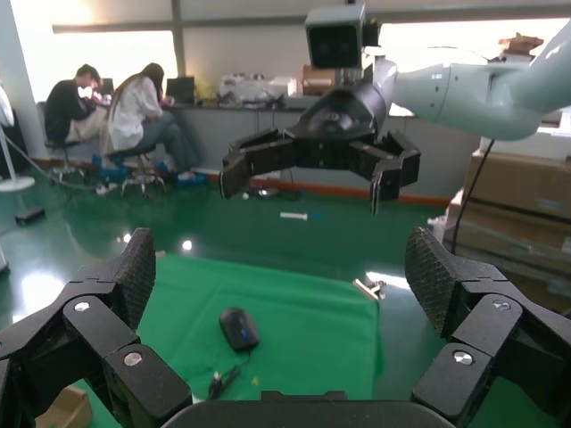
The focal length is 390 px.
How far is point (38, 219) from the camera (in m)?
2.634
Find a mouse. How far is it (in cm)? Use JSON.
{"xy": [240, 328], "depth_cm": 70.9}
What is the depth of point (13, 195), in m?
3.006
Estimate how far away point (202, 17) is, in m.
3.050
